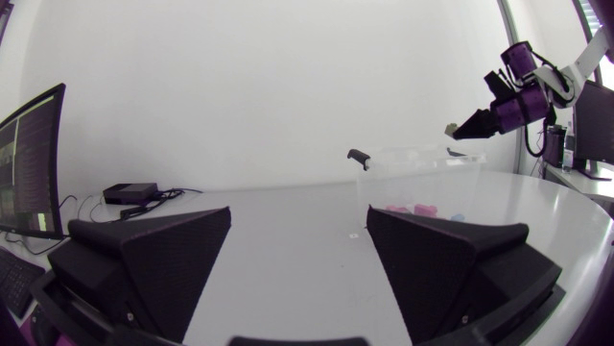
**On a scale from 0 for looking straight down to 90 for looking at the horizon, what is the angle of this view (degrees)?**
75 degrees.

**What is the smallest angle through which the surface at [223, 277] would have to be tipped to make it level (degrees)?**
0 degrees.

